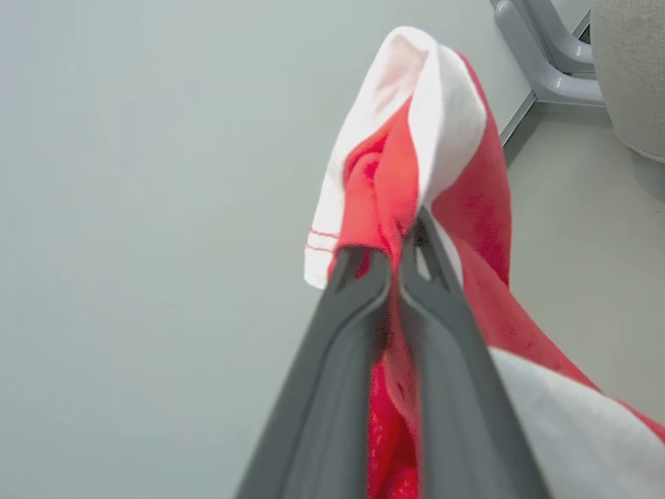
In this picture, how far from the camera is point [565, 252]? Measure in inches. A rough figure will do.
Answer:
26 in.
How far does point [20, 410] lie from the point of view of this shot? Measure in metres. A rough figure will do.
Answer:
0.52 m.
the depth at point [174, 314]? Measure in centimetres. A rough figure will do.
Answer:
57 cm.
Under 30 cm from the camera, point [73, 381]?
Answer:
No.
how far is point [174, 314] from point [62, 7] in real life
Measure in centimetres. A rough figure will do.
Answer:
32 cm.
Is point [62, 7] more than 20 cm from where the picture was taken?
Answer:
Yes.
